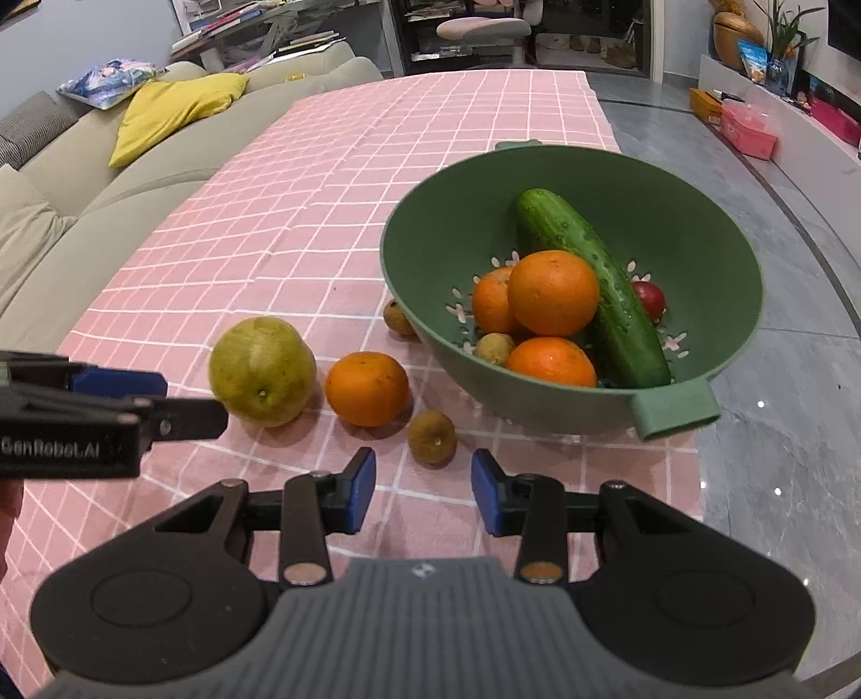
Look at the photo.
Question: If the robot visits the large yellow-green fruit @ (x=262, y=371) first and then the cucumber, which way does it travel between them, left or right?
Answer: Right

Question: If the robot collected items in top-down order as shown in the photo, which of the small brown fruit @ (x=432, y=437) or the cucumber would be collected earlier?
Answer: The cucumber

Question: To tow the small brown fruit @ (x=432, y=437) over to the cucumber, which way should the robot drag it, left or right?
Answer: Right

Question: Pulling the yellow cushion @ (x=173, y=113) to centre it in the picture: is the leading edge its left or right side?
Answer: Right

Question: If this image were projected onto a thin translucent screen, which side of the small brown fruit @ (x=432, y=437) would the large yellow-green fruit @ (x=262, y=371) seem to be on, right or left, to someone standing beside the projector?
Answer: Left

